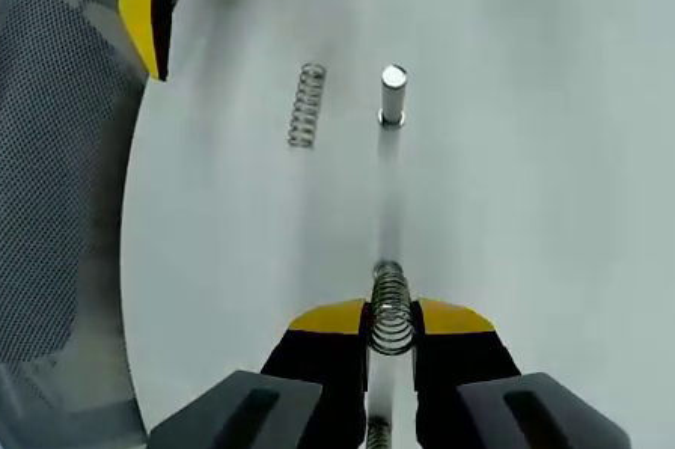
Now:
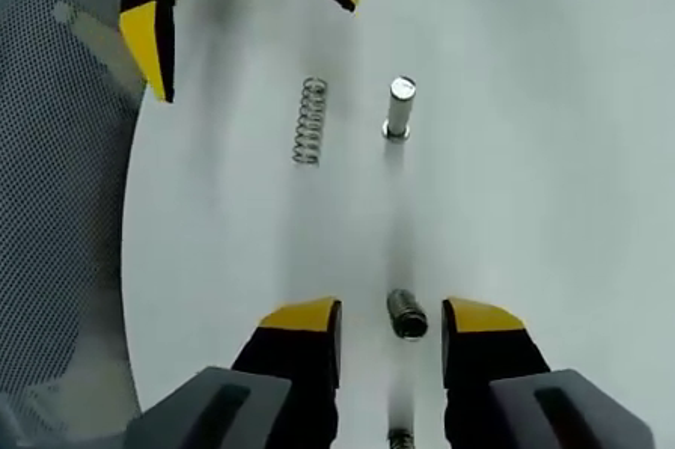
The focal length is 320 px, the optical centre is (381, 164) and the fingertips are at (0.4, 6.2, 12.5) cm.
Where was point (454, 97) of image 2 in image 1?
[450, 86]
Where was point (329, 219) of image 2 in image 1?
[321, 204]
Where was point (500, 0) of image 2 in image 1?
out of view
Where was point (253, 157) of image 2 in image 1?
[250, 140]
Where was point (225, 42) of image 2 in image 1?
[227, 27]
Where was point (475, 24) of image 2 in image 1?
[477, 14]
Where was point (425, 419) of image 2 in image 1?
[403, 409]
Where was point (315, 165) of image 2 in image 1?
[309, 149]
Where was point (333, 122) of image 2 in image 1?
[329, 107]
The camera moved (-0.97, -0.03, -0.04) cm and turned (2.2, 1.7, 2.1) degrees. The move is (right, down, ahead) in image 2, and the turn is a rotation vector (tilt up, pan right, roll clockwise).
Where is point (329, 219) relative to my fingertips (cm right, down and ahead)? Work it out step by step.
In image 1: (321, 204)
Lens distortion: small
Corrected for the turn = (321, 204) rotated by (-2.2, -1.7, -2.1) degrees = (312, 219)
Disparity in x = 312 - 329 = -17 px
Pixels from centre = 312 - 381 = -69 px
Depth = (focal length * move right - pixels from centre * move ahead) / disparity = (320 * (-0.97) - (-69) * (-0.04)) / (-17) = (-310.4 - 2.76) / (-17) = -313.16 / (-17) = 18.4 cm
Right of the camera = (x - centre x) * depth / focal length = (329 - 381) * 18.4 / 320 = -3.0 cm
Down from the camera = (y - centre y) * depth / focal length = (219 - 164) * 18.4 / 320 = 3.2 cm
Offset = (right, down, depth) - fingertips = (-3.0, 3.2, 18.4) - (0.4, 6.2, 12.5) = (-3.4, -3.0, 5.9) cm
Between the fingers? no
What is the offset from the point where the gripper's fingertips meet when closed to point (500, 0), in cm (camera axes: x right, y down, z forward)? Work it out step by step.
In image 1: out of view, so can't triangulate
Estimated depth ~ 23.5 cm
Right of the camera ~ 10.3 cm
Down from the camera ~ -14.0 cm
Offset = (right, down, depth) - fingertips = (10.3, -14.0, 23.5) - (0.4, 6.2, 12.5) = (9.9, -20.2, 11.0) cm
Between the fingers? no
